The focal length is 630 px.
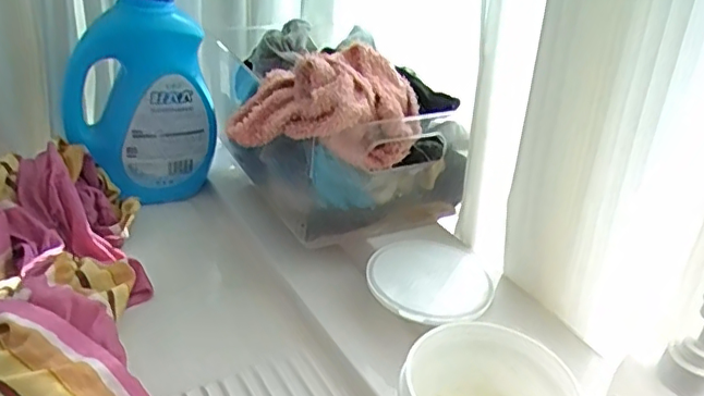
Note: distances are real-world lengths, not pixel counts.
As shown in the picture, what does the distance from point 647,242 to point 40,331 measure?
1.499 feet

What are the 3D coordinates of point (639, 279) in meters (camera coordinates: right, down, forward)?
(0.229, 0.065, 0.498)

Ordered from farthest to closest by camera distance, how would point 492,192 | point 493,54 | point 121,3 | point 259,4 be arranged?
1. point 259,4
2. point 121,3
3. point 492,192
4. point 493,54

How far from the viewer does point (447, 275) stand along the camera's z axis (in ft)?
1.994

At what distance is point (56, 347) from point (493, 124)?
42.8 cm

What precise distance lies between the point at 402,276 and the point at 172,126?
0.346 m

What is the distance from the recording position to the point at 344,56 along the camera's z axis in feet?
2.072

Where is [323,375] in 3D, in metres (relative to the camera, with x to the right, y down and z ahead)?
(-0.026, 0.159, 0.559)

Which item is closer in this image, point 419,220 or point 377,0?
point 419,220

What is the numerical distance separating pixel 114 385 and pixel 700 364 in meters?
0.371

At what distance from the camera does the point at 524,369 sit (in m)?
0.474

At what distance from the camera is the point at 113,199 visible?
72.2 cm

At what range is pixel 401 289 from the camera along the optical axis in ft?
1.911

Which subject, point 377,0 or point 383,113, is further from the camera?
point 377,0

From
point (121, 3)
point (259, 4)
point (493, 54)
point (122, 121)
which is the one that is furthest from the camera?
point (259, 4)

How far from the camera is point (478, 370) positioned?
1.596 ft

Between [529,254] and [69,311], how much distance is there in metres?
0.399

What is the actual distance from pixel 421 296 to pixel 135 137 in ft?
1.270

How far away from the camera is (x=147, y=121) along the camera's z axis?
0.739m

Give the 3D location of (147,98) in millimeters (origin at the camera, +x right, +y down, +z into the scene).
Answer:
(-238, -116, 728)

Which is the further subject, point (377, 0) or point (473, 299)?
point (377, 0)

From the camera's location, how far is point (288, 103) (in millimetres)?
581

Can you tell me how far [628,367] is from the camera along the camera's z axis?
1.195 feet
